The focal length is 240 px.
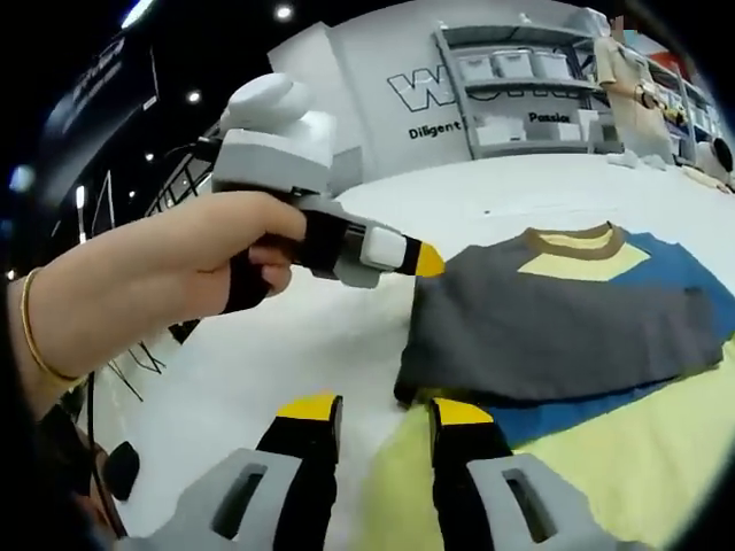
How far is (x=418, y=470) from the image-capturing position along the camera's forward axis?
0.320ft

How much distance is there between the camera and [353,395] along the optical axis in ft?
0.51

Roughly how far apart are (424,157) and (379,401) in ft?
8.29

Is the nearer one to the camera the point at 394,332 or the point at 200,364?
the point at 394,332

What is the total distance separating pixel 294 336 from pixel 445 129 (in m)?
2.50

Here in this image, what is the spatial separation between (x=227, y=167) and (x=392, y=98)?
2.58 metres

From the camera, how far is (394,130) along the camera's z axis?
82.57 inches

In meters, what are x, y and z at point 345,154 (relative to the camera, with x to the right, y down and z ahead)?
(-0.314, -1.168, 1.882)

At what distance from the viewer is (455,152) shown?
2.09m

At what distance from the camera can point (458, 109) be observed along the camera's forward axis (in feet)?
5.99

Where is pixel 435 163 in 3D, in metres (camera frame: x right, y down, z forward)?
(0.558, -1.268, 2.205)

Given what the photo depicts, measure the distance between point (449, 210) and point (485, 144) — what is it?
1.63m

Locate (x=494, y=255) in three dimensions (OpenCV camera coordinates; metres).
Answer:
(0.116, -0.033, 0.229)

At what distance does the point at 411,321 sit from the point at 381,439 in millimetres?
92

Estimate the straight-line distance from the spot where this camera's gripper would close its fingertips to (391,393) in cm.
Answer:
2.4

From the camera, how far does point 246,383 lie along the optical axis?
0.632 feet

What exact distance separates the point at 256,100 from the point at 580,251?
287 millimetres

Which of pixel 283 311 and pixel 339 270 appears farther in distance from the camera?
pixel 283 311

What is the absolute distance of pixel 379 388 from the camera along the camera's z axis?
15.4cm

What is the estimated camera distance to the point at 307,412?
0.09m

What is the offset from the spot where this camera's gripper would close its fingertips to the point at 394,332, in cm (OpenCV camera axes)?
(0.0, -1.9, 6.7)

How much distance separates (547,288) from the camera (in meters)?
0.17

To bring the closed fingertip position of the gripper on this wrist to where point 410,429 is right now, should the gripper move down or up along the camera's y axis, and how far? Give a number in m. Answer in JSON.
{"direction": "down", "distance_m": 0.024}

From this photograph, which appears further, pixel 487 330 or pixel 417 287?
pixel 417 287

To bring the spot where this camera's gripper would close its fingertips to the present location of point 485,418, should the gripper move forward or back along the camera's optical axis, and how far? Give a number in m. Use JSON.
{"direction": "back", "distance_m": 0.046}

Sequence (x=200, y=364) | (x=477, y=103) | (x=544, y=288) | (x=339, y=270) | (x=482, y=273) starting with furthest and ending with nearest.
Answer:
(x=477, y=103)
(x=200, y=364)
(x=482, y=273)
(x=544, y=288)
(x=339, y=270)

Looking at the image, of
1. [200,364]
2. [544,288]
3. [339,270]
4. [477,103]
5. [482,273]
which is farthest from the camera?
[477,103]
